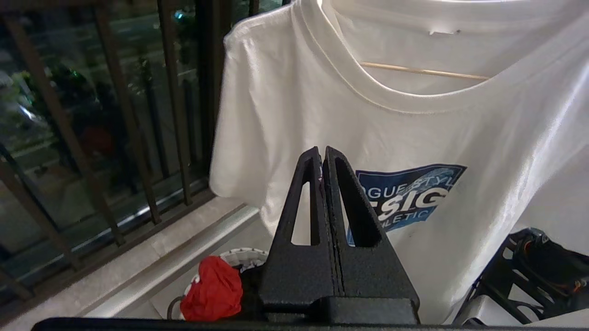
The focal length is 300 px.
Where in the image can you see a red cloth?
[213,288]

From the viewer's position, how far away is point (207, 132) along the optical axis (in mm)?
1034

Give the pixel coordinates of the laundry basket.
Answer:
(243, 253)

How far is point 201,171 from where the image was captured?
1158mm

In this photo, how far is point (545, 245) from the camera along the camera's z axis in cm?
53.3

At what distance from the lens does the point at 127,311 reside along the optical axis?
1057mm

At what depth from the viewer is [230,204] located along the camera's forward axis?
1.204 m
